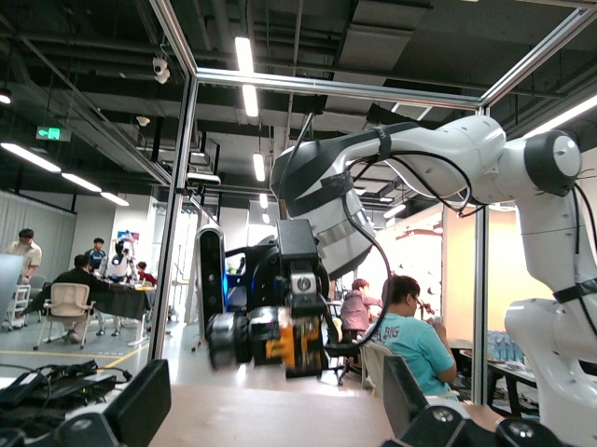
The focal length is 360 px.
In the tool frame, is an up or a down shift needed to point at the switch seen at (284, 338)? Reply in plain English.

The gripper should go down.

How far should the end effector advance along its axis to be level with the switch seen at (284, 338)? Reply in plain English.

4.1in more.

